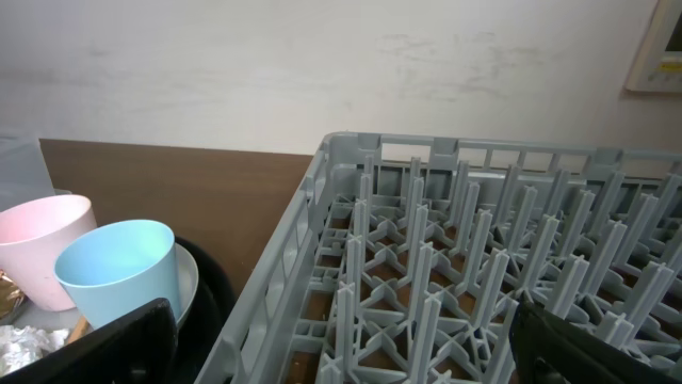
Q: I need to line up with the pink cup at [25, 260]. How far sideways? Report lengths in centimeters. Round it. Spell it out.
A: Twenty-four centimetres to the left.
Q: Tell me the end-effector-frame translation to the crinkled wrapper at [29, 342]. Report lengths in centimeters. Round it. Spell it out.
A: Twenty-three centimetres to the left, thirteen centimetres down and eleven centimetres forward.
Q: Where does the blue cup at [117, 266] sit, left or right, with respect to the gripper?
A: Left.
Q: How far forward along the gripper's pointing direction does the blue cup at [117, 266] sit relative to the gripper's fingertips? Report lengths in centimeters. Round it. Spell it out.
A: Sixteen centimetres.
